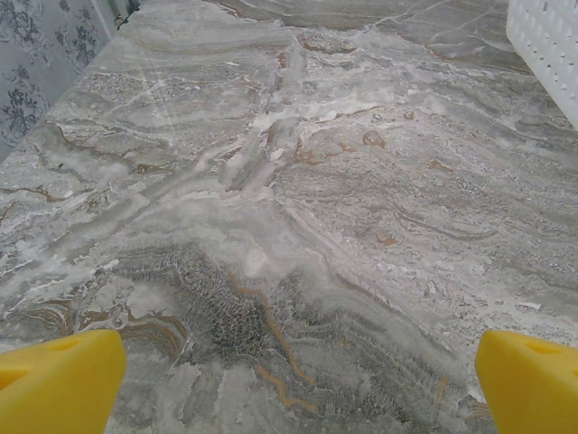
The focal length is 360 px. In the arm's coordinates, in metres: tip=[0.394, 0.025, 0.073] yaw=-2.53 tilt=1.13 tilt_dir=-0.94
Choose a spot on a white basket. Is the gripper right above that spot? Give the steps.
White basket: at (543, 26)
Where the gripper would land: (304, 399)
Gap right in the picture ~ 0.153 m
Gap up in the picture ~ 0.201 m
Picture right, in the arm's axes = (cos(yaw), sin(yaw)) = (cos(-2.53), sin(-2.53)) = (-0.819, -0.574)
Picture up, in the arm's axes = (-sin(yaw), cos(yaw)) = (0.574, -0.819)
Move = gap right * picture right + gap up * picture up = 0.153 * (-0.819, -0.574) + 0.201 * (0.574, -0.819) = (-0.010, -0.252) m
Target = tip + move = (0.394, 0.025) + (-0.010, -0.252) = (0.384, -0.227) m
Distance to move = sqrt((-0.010)**2 + (-0.252)**2) = 0.252 m
Lined up (within 0.02 m)? 0.252 >= 0.02, so no
